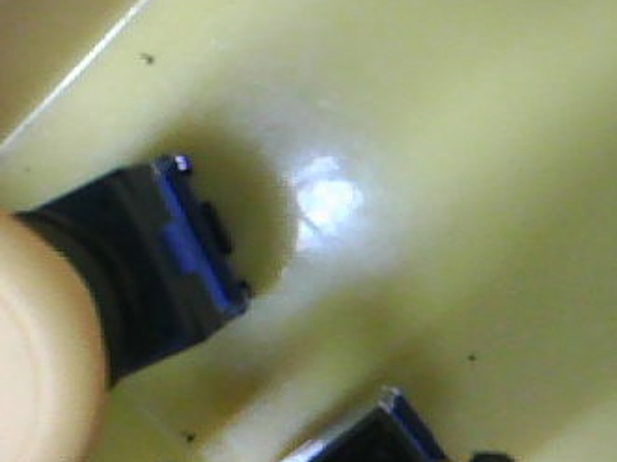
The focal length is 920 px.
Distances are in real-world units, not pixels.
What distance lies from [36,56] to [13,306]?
8.3 centimetres

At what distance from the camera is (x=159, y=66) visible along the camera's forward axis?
170 millimetres

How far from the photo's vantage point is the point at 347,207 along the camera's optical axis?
0.17 metres

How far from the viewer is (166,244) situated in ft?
0.45

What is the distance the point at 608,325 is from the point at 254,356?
6.5 cm

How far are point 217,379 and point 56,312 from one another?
81 mm

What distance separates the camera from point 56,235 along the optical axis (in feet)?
0.38

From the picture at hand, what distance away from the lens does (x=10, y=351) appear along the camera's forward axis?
95 mm

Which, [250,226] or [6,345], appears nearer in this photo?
[6,345]

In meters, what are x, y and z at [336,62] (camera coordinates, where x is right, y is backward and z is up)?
(0.005, -0.166, 0.030)

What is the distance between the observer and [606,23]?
0.16m

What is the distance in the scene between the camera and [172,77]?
6.69 inches

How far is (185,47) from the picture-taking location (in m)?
0.17

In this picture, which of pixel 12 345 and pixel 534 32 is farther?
pixel 534 32

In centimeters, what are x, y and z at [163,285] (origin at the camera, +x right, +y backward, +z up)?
(-2.1, -13.2, -0.8)

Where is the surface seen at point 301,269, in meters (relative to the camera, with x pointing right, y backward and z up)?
(-0.001, -0.170, -0.007)

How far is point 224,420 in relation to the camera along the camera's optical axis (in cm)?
17.5

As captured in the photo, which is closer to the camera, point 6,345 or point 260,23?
point 6,345

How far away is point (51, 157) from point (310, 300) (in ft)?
0.18

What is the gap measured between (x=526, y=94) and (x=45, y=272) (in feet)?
0.32
